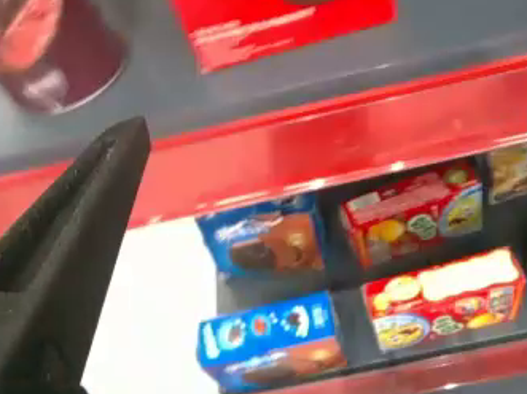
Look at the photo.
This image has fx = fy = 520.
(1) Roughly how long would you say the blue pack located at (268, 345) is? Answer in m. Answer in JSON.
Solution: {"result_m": 0.135}
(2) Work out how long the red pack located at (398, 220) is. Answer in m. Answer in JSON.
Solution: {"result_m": 0.151}
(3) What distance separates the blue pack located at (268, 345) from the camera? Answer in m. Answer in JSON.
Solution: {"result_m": 0.496}
